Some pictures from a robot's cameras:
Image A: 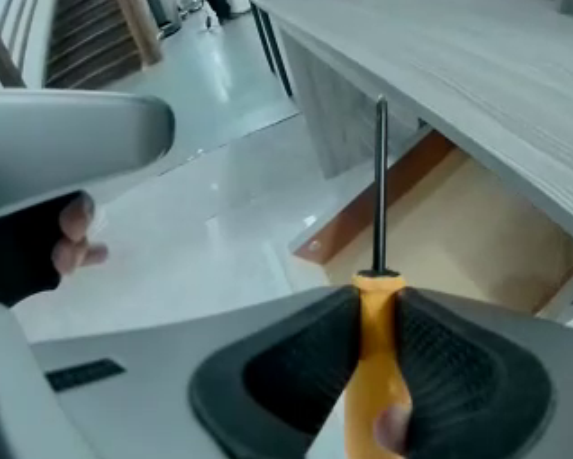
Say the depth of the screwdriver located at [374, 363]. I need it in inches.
approx. 4.5 in

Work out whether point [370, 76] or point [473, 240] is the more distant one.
point [473, 240]

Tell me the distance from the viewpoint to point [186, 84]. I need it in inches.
approx. 60.1 in

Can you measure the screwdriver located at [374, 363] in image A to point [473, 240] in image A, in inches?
approx. 6.5 in

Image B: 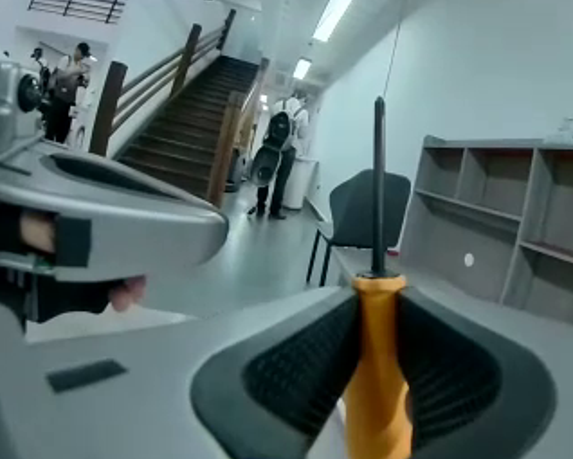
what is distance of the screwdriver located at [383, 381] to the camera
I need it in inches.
approx. 4.4 in

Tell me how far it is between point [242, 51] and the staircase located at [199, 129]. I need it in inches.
approx. 113.1 in

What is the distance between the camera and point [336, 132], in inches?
approx. 121.9 in

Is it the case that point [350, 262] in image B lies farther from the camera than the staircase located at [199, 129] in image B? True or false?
false

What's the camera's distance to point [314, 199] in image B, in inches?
approx. 145.5 in

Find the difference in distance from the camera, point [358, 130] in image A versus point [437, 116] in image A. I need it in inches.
approx. 31.7 in

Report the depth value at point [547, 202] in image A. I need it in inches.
approx. 3.0 in

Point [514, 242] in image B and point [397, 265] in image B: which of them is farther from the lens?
point [397, 265] in image B

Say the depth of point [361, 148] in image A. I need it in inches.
approx. 39.3 in

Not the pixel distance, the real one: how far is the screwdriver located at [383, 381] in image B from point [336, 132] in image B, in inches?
approx. 128.7 in

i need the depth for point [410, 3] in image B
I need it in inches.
approx. 58.6 in

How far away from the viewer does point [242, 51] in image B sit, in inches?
approx. 209.3 in

